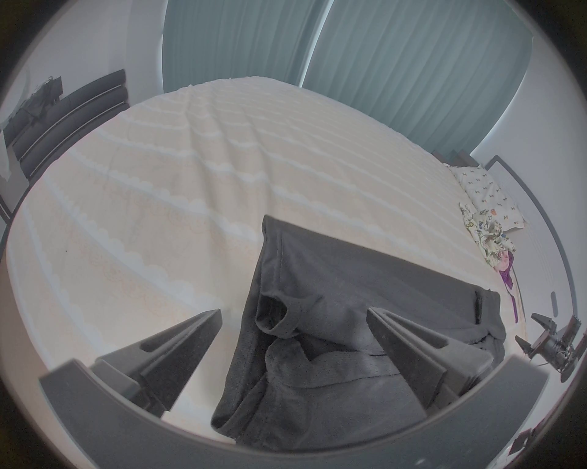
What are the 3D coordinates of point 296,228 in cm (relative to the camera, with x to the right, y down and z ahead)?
(0.4, -0.6, 16.9)

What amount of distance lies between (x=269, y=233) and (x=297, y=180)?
0.339 feet

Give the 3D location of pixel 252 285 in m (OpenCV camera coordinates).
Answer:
(-0.032, 0.041, 0.122)

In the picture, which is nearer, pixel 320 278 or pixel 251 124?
pixel 320 278

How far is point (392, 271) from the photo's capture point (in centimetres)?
16.4

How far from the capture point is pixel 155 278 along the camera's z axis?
10.2 centimetres

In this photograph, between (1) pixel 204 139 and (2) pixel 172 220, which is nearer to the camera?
(2) pixel 172 220

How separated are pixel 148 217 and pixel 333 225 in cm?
20.7

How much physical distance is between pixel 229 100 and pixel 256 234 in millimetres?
461

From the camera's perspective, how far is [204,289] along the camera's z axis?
11.1cm

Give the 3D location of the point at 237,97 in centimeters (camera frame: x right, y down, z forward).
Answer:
(-17.7, -43.5, 38.8)

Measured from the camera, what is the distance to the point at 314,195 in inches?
8.20

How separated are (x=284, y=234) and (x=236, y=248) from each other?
0.048 m

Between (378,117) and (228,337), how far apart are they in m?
1.686

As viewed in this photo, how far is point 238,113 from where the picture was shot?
30.6 cm

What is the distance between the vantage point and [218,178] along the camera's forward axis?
17.7cm

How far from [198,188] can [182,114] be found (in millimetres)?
270

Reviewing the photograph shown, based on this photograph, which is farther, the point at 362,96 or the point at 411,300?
the point at 362,96

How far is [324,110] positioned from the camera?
1.739ft

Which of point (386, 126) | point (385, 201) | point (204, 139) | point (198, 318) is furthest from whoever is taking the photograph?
point (386, 126)

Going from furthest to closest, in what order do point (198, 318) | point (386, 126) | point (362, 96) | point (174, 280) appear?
point (362, 96) > point (386, 126) > point (174, 280) > point (198, 318)

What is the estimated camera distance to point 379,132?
62.8cm

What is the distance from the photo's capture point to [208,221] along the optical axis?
143 mm
